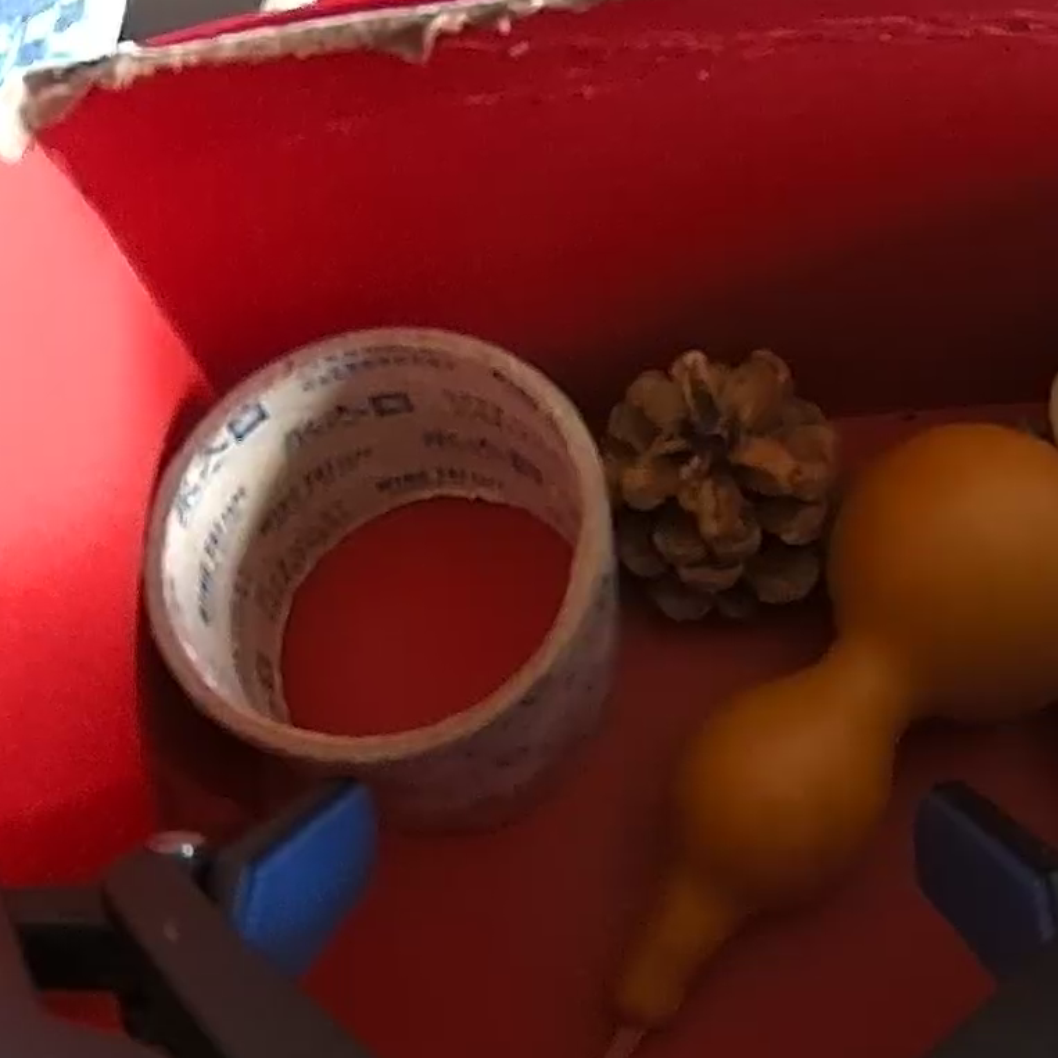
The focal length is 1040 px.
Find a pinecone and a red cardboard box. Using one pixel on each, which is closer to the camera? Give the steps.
Pinecone: pixel (720, 483), depth ≈ 19.1 cm
Red cardboard box: pixel (96, 316), depth ≈ 15.0 cm
Compare the depths: 15.0 < 19.1
Closer: red cardboard box
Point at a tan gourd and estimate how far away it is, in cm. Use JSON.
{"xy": [969, 566], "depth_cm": 17.0}
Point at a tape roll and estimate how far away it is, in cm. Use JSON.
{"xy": [387, 566], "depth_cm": 22.4}
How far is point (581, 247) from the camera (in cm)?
17.3
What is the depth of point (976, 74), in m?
0.144
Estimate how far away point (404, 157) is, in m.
0.150
